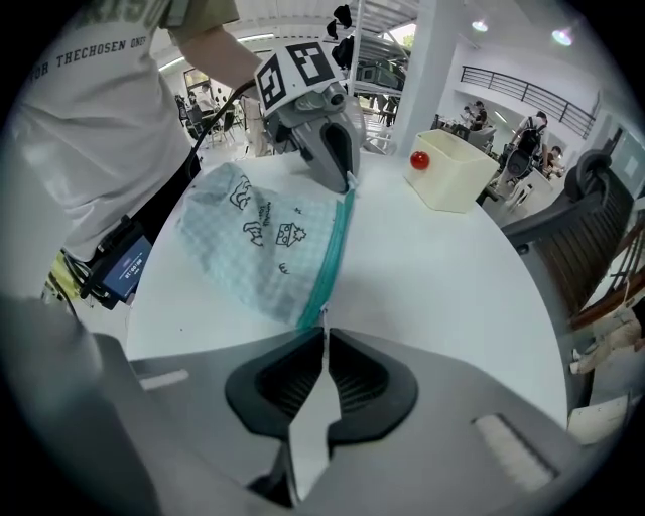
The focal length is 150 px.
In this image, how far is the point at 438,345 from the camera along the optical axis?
0.334ft

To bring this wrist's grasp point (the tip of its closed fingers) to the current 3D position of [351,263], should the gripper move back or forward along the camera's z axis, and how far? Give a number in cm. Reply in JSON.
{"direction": "forward", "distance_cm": 3.8}

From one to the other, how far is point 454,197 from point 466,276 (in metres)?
0.131

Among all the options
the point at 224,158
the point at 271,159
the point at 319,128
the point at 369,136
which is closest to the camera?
the point at 319,128

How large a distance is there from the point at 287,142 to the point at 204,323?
0.788ft

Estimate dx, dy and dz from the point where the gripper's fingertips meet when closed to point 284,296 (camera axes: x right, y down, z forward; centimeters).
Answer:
(-2.5, -2.0, 0.5)

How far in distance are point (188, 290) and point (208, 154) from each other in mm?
3327

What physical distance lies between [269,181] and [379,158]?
10.09 inches

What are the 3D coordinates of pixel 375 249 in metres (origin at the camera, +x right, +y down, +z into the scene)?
(0.052, -0.005, 0.156)

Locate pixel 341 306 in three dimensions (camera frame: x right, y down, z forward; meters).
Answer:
(0.012, 0.043, 0.120)

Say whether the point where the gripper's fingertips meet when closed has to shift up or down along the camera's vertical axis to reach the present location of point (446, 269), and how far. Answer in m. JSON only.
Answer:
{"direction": "up", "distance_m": 0.035}

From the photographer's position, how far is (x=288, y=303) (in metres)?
0.109

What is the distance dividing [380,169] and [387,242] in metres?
0.194

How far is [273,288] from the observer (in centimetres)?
11.3

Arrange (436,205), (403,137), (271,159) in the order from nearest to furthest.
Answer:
(436,205), (271,159), (403,137)

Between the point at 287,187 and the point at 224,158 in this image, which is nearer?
the point at 287,187

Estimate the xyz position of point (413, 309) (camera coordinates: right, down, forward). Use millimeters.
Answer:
(78, 50, 121)

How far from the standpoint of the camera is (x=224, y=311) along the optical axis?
107mm

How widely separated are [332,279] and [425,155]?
0.769 ft

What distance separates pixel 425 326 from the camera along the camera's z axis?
112mm

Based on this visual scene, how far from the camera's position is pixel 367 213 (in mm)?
189

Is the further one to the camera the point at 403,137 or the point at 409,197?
the point at 403,137

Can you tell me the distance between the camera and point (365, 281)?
13.4 centimetres

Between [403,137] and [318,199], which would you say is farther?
[403,137]

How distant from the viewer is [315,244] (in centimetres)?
13.7

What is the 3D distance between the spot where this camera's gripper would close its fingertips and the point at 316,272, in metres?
0.041

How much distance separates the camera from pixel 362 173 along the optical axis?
253mm
